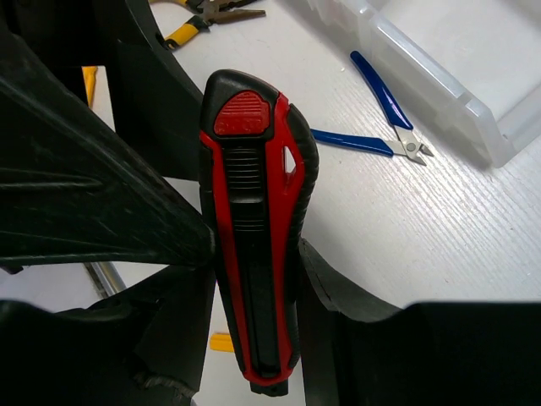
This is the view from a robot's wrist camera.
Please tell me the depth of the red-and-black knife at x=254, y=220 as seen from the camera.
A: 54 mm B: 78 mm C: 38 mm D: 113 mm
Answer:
D
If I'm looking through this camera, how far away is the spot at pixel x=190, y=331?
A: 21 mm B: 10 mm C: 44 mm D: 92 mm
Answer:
D
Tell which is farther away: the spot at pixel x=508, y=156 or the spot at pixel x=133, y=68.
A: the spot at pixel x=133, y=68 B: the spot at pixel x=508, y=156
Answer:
B
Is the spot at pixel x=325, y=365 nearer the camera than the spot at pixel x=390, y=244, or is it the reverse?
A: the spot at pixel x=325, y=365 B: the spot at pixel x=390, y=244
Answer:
A
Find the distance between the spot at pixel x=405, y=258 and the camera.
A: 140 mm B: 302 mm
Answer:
B
